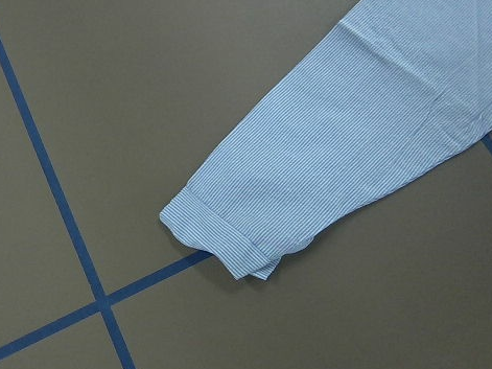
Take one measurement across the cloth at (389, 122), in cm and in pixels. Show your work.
Actual size ≈ 16.8 cm
Endpoints: (317, 45), (431, 167)
Apparent size = √((431 - 317)² + (167 - 45)²) = 167 px
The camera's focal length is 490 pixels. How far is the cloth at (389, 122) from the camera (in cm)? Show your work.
Depth = focal length · actual size / apparent size = 490 · 16.8 / 167 = 49.3 cm
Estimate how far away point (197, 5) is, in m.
0.535
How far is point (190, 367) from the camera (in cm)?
42.5
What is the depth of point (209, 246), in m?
0.440
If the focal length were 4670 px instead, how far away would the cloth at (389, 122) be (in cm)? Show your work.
Depth = focal length · actual size / apparent size = 4670 · 16.8 / 167 = 469.8 cm
